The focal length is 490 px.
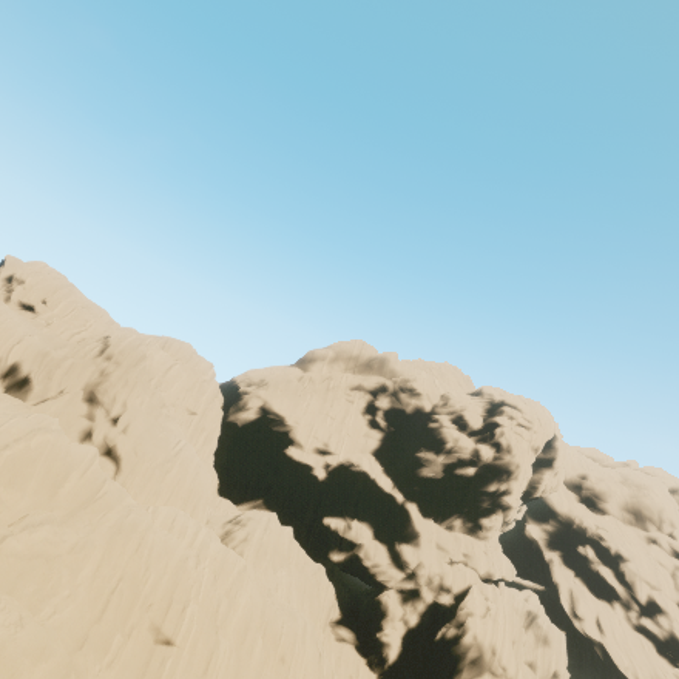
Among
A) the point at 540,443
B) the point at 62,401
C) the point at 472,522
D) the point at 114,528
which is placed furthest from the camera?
the point at 540,443

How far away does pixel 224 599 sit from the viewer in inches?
1155

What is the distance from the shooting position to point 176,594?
2716 centimetres

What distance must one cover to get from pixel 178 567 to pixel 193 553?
7.76 feet

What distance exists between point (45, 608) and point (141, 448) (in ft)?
66.8

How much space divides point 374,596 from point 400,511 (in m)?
8.61

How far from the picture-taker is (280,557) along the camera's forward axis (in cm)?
4685

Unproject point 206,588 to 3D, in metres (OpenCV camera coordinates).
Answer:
(-7.76, 13.98, 28.93)

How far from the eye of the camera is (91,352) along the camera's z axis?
42.3 metres

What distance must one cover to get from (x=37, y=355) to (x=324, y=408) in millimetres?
35425

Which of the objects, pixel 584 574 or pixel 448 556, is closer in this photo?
pixel 448 556

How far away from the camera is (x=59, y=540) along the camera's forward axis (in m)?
20.9

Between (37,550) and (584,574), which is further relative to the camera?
(584,574)

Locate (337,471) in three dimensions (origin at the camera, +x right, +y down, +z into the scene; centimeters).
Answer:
(-69, 1483, 5867)

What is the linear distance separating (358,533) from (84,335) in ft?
113

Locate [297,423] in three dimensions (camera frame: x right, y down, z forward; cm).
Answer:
(-539, 975, 5955)

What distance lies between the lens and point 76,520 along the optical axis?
23461 mm

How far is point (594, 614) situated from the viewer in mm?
62644

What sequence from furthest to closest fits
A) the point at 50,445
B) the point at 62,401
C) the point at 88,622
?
the point at 62,401, the point at 50,445, the point at 88,622

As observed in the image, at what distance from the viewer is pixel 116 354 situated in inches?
1673

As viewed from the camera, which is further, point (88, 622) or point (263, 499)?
point (263, 499)

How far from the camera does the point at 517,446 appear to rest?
58837 millimetres

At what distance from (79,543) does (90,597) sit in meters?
2.26
